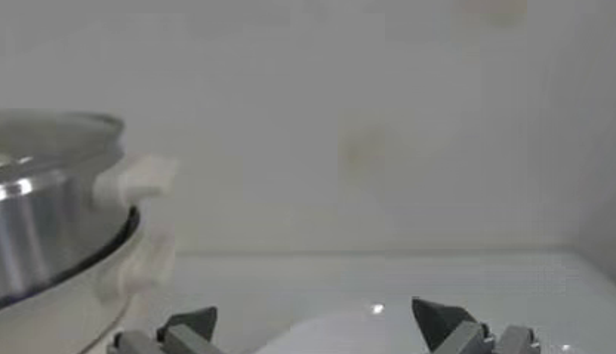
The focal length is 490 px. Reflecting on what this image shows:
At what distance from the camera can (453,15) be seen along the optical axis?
590 mm

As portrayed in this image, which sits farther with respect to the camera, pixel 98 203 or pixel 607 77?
pixel 607 77

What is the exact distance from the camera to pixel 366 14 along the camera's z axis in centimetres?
58.8

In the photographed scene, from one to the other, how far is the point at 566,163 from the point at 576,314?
21.3cm

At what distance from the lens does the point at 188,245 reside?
2.145 ft

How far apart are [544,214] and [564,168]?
65 mm

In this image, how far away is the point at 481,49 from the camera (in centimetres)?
60.0

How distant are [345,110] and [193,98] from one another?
0.626 feet

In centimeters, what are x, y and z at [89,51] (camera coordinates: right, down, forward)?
(-26.9, -15.4, 59.8)

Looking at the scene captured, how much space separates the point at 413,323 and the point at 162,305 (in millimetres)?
271

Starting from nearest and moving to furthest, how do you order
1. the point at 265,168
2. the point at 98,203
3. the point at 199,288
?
the point at 98,203 < the point at 199,288 < the point at 265,168

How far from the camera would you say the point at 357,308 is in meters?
0.52

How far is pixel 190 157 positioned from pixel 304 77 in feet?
0.58

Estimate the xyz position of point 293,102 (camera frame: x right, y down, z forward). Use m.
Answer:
(-0.018, -0.091, 0.612)

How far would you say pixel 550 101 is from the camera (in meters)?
0.62

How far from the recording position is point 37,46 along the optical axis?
0.60 m

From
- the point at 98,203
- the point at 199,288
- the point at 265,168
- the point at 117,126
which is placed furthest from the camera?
the point at 265,168

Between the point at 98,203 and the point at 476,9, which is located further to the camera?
the point at 476,9

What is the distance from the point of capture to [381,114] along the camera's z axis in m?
0.62

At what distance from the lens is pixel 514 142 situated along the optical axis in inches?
24.73

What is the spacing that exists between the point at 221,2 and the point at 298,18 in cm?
9.3

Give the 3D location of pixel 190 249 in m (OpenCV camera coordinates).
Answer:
(-0.160, 0.099, 0.655)
